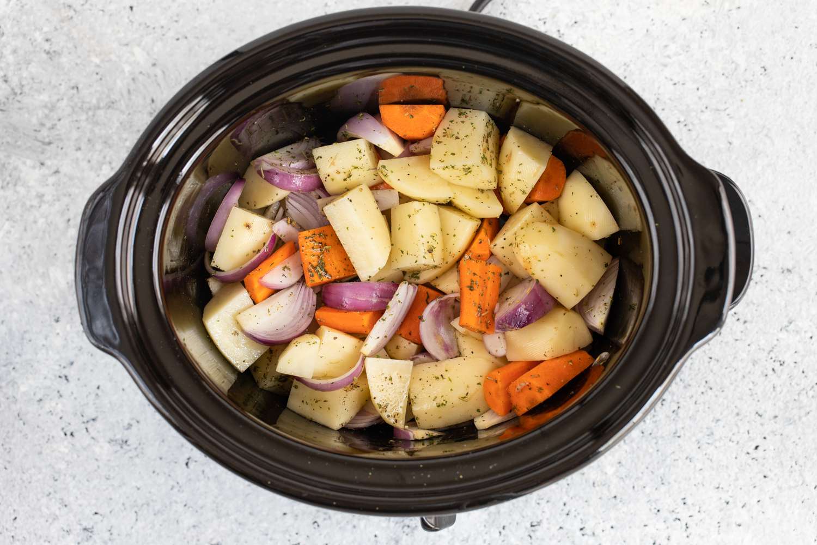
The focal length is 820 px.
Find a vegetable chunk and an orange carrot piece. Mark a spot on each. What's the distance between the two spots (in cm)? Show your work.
Vegetable chunk: pixel (467, 149), depth ≈ 49.2 cm
Orange carrot piece: pixel (547, 380), depth ≈ 48.7 cm
Gap across the image ≈ 14.6 cm
Depth gap = 49.2 − 48.7 = 0.5 cm
Distance = √(gap across the image² + depth gap²) = √(14.6² + 0.5²) = 14.6 cm
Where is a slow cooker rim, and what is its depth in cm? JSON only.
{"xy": [328, 20], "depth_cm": 45.0}
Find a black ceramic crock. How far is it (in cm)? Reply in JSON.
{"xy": [434, 42], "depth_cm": 45.7}
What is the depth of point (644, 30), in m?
0.592
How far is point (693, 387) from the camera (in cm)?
60.2
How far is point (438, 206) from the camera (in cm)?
51.1
